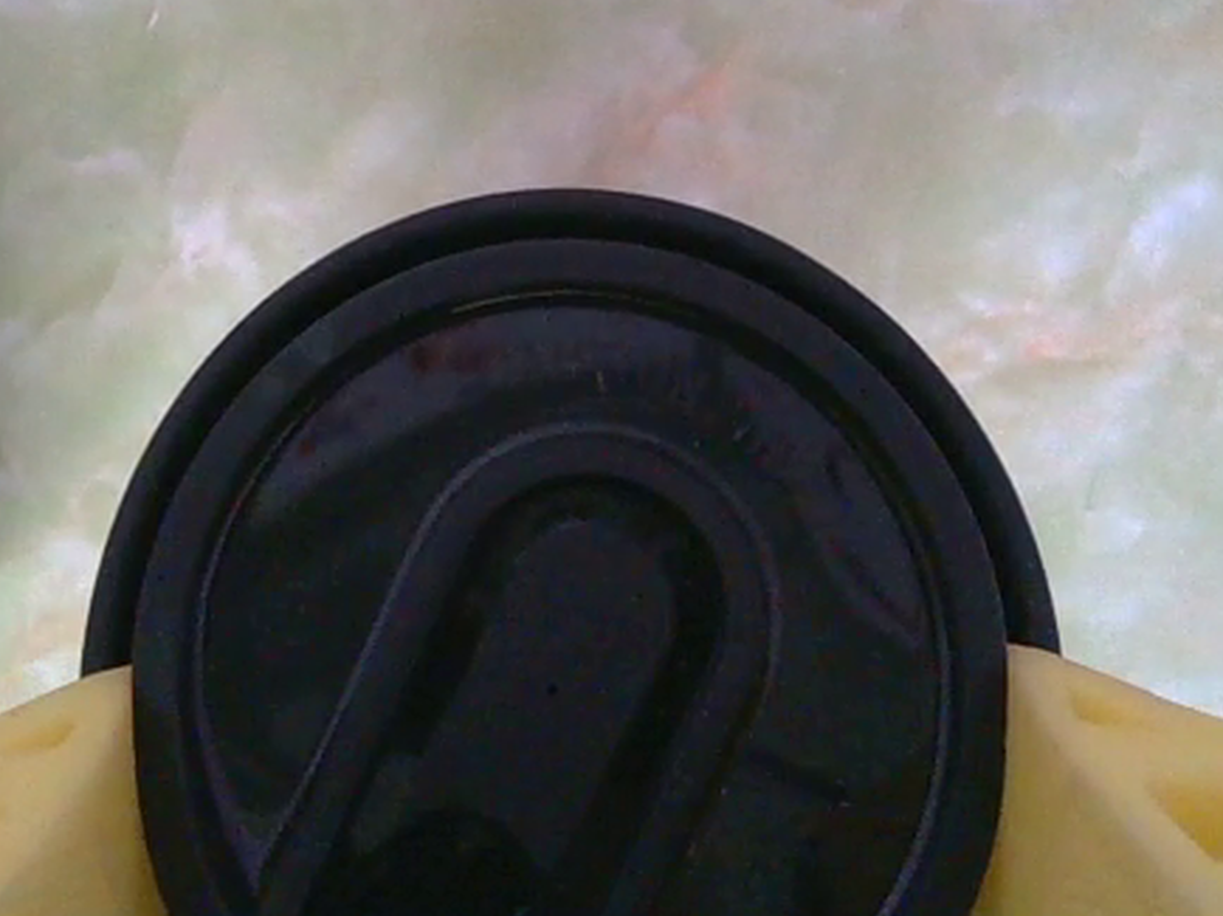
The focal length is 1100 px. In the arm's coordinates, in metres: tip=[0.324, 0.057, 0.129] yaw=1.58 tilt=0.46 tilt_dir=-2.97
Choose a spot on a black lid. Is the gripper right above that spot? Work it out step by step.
Black lid: pixel (570, 579)
Going straight down, the gripper lands at: (569, 730)
Error right in the image ≈ 0.001 m
Error up in the image ≈ 0.014 m
Image right, in the arm's axes = (cos(yaw), sin(yaw)) = (cos(1.58), sin(1.58)) = (-0.009, 1.000)
Image up, in the arm's axes = (-sin(yaw), cos(yaw)) = (-1.000, -0.009)
Move = error right * image right + error up * image up = 0.001 * (-0.009, 1.000) + 0.014 * (-1.000, -0.009) = (-0.014, 0.001) m
Target = tip + move = (0.324, 0.057) + (-0.014, 0.001) = (0.310, 0.058) m
Distance to move = sqrt((-0.014)^2 + 0.001^2) = 0.014 m
Lined up (within 0.02 m)? 0.014 < 0.02, so yes
